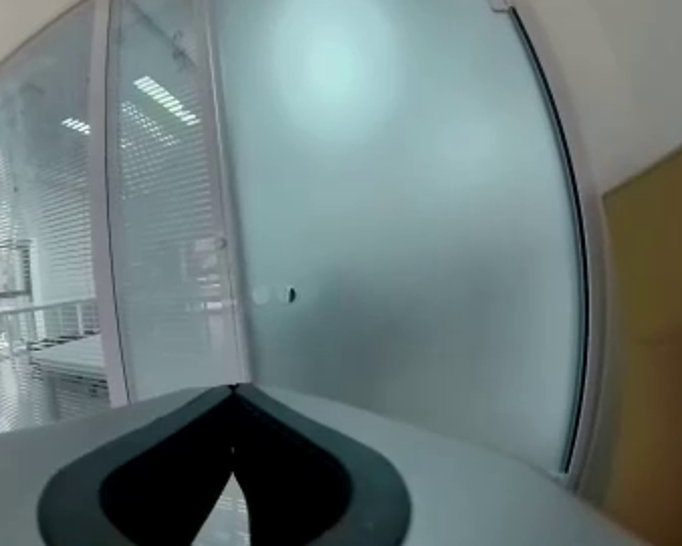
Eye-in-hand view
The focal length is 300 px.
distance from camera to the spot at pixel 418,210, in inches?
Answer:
28.1 inches
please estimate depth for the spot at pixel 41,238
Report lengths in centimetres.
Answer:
74.7 centimetres
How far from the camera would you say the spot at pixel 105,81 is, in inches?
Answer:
26.9 inches
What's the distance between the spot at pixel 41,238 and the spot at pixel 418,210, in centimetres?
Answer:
124.7 centimetres
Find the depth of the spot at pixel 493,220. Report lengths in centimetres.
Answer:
71.1 centimetres
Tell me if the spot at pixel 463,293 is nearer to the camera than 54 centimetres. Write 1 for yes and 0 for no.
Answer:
0
